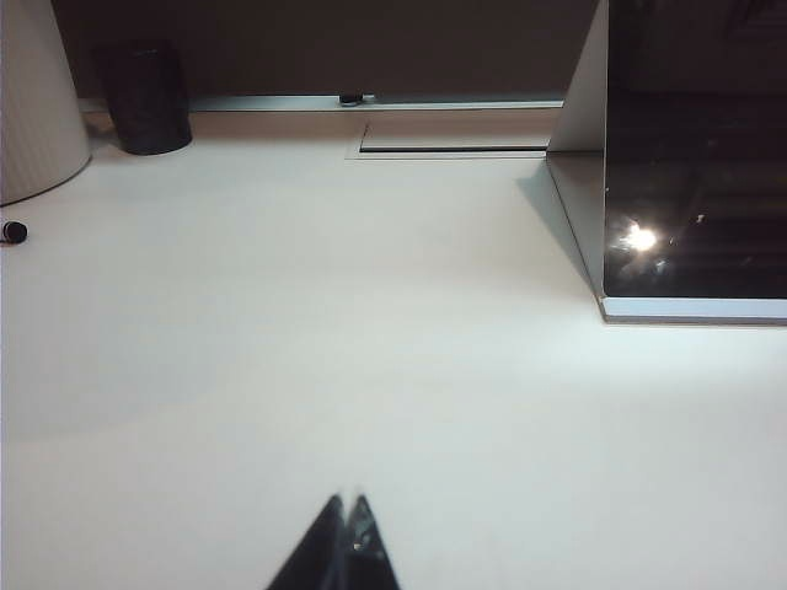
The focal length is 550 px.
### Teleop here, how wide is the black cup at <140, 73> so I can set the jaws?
The black cup at <140, 73>: about 7.4 centimetres.

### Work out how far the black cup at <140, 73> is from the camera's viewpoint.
Approximately 52.6 centimetres.

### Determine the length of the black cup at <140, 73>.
About 11.0 centimetres.

